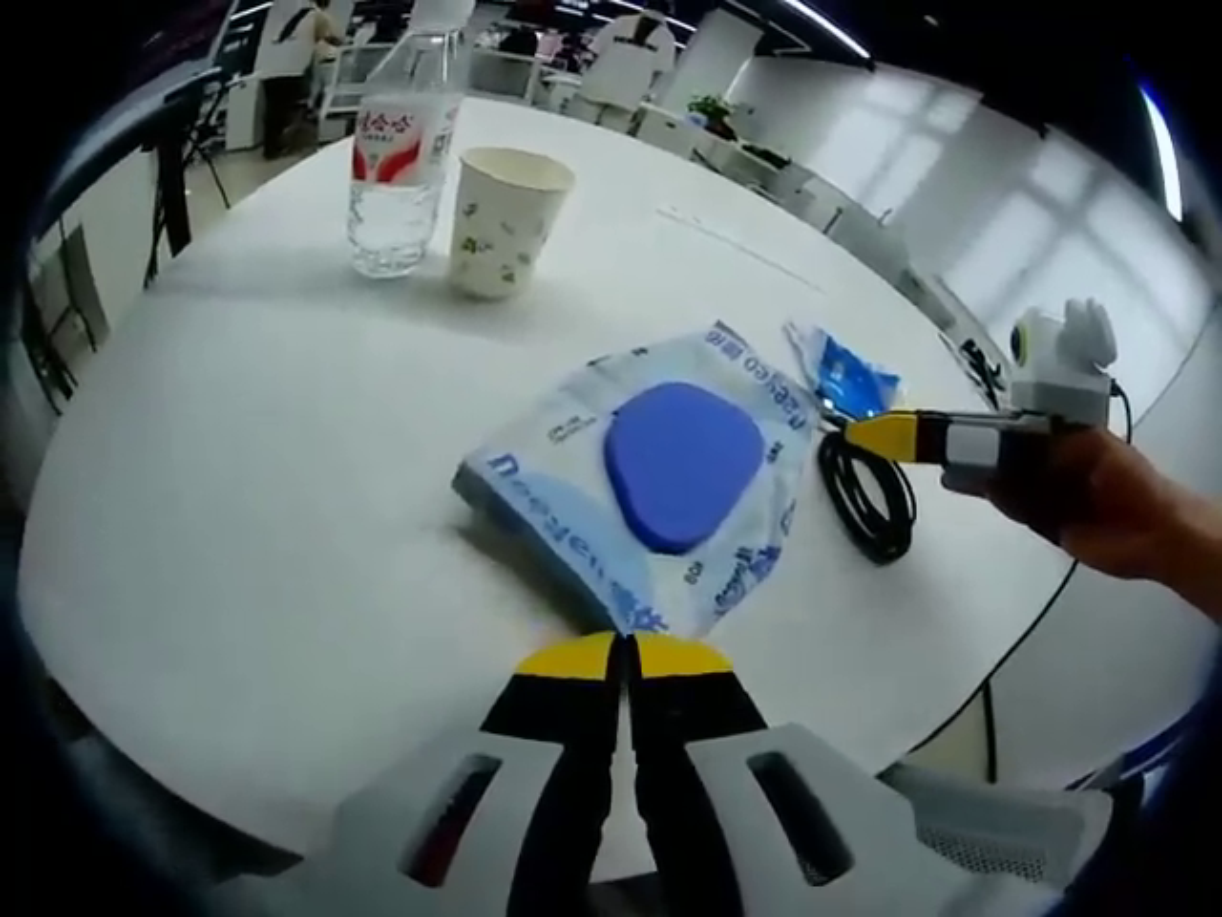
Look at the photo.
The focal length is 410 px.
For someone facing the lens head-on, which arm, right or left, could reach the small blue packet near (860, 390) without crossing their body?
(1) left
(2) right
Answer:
1
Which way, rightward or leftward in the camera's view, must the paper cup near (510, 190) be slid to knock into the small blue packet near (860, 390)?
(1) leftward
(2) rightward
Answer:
2
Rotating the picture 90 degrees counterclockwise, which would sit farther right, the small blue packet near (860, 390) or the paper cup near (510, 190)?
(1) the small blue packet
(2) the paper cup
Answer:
1
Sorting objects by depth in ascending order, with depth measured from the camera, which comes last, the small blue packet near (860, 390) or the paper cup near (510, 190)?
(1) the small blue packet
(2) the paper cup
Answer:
1
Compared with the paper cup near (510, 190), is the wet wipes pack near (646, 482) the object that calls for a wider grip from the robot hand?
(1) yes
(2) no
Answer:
1
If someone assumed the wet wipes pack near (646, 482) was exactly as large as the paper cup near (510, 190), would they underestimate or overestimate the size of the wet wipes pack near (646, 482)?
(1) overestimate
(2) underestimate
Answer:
2
